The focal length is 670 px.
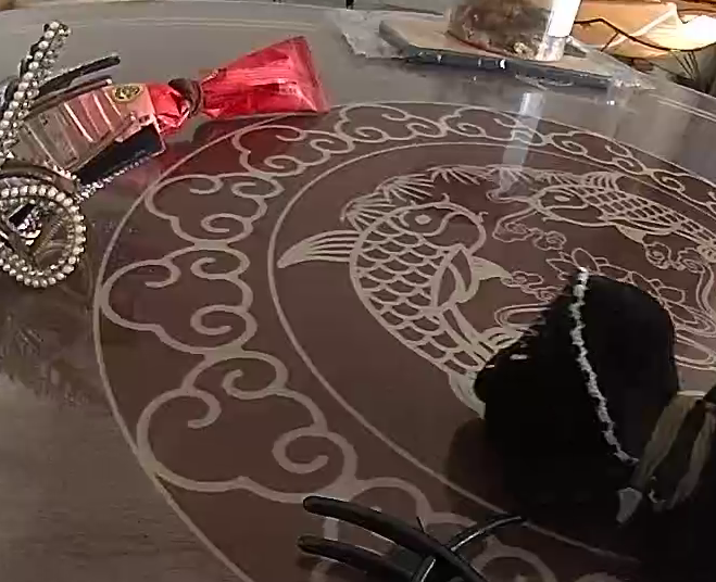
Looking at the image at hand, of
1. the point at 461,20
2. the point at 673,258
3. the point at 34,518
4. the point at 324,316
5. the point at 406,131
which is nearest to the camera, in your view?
the point at 34,518

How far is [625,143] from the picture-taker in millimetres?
358

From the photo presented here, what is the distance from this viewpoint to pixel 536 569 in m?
0.134

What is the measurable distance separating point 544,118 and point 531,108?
0.57 inches

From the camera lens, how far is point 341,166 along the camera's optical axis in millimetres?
270

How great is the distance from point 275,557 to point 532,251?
0.508 ft

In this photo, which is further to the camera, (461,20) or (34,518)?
(461,20)

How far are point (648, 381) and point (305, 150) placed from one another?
18.3cm

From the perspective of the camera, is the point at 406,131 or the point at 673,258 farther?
the point at 406,131

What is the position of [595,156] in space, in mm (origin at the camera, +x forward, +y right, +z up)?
(331, 120, 75)

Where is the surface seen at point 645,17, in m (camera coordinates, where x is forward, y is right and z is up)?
(1.678, 0.763, 0.829)

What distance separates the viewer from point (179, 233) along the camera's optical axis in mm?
220

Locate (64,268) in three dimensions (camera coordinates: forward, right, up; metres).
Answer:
(0.188, -0.087, 0.011)

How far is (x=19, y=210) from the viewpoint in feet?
0.583

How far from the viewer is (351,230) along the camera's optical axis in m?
0.233

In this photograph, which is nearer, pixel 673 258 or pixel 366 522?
pixel 366 522

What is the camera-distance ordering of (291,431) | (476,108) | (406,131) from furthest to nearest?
(476,108), (406,131), (291,431)

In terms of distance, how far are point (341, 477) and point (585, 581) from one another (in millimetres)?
61

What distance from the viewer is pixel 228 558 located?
0.423 feet

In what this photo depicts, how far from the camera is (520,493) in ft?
0.496

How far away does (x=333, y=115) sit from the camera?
1.030 ft

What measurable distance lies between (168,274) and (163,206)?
0.041 metres

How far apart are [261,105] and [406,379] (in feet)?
0.527
